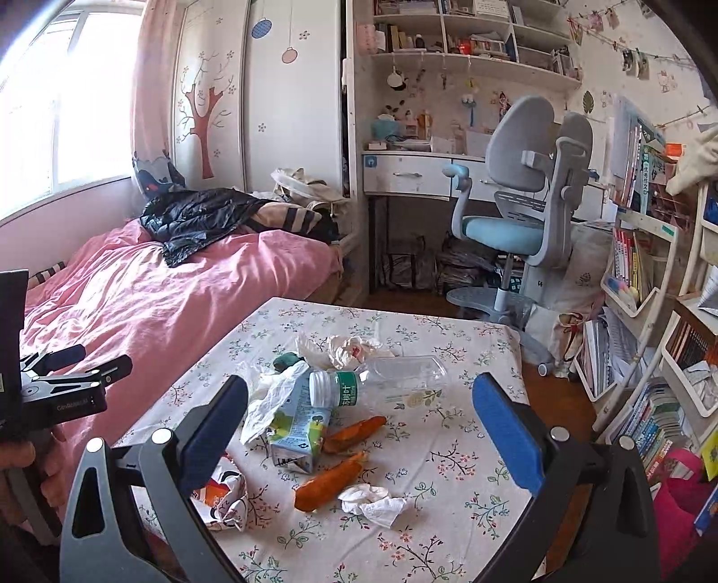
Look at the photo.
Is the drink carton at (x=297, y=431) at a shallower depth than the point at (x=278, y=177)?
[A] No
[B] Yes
[B] Yes
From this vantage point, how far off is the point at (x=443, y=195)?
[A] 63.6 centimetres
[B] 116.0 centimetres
[B] 116.0 centimetres
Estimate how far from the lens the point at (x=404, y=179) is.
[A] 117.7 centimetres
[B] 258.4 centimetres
[A] 117.7 centimetres
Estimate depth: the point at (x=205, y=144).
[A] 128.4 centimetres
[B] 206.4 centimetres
[A] 128.4 centimetres
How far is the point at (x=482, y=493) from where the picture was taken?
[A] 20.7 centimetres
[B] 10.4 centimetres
[A] 20.7 centimetres
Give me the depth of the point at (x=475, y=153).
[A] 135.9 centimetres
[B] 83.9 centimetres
[A] 135.9 centimetres
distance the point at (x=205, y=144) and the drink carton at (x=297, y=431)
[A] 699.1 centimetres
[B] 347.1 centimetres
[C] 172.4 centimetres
[C] 172.4 centimetres
